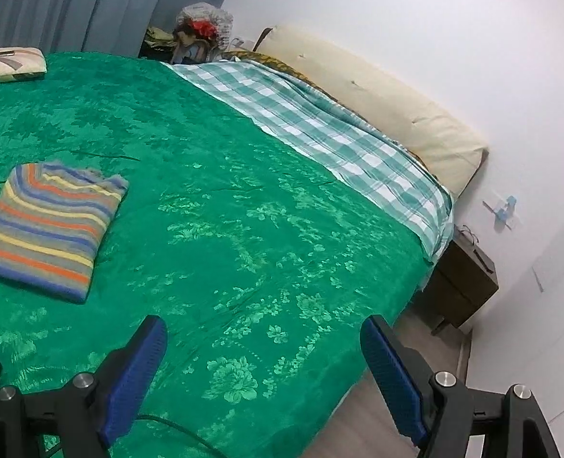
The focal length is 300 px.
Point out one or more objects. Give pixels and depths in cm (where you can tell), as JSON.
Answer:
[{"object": "brown nightstand", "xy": [459, 285], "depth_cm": 126.6}, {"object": "black cable", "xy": [221, 456]}, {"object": "green checked sheet", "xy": [315, 136], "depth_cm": 130.7}]

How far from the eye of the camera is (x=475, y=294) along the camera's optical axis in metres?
1.23

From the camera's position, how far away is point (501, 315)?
128.8 centimetres

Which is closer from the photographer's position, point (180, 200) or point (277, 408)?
point (277, 408)

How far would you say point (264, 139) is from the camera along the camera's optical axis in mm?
1066

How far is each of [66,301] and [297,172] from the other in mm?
756

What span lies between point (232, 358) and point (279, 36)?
208.8cm

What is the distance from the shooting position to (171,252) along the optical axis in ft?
1.40

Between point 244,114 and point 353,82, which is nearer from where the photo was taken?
point 244,114

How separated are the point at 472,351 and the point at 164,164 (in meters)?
1.73

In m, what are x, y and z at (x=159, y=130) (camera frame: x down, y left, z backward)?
(-0.273, 0.329, -0.732)

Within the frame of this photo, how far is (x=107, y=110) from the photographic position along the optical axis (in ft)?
2.29

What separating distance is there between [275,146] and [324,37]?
1.21m

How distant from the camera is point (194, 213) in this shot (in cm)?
52.1

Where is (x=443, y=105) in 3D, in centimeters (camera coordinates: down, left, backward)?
(-68.6, -90.4, -136.8)

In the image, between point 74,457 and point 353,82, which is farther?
point 353,82

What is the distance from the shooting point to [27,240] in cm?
29.3

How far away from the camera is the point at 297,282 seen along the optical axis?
48.8cm
